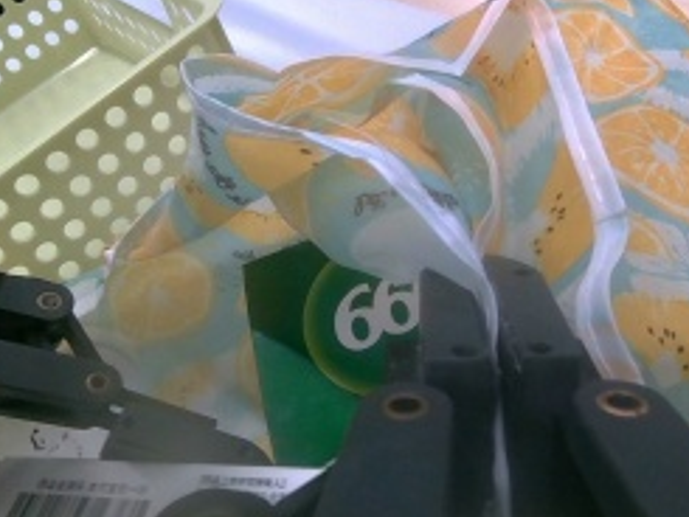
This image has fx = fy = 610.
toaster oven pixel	not in view
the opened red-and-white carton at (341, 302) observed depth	no opened red-and-white carton in view
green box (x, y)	(319, 344)
